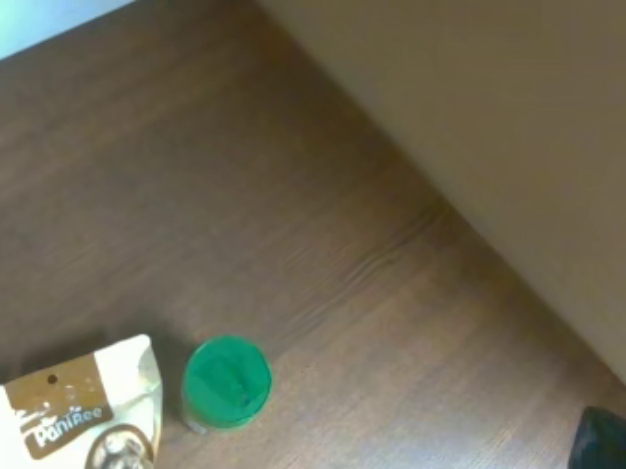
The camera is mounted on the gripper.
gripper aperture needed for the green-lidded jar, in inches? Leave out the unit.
2.6
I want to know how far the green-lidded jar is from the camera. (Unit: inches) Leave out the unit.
17.8
